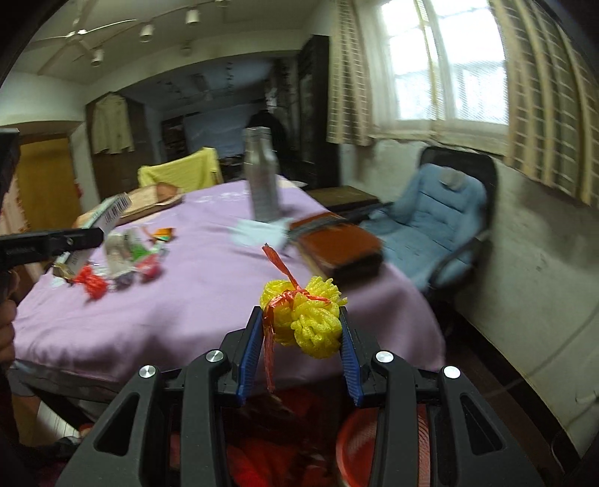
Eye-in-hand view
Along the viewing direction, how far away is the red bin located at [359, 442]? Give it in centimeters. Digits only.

28.3

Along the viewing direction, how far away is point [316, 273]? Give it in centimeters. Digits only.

27.0

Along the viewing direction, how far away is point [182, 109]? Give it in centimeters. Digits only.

390.2

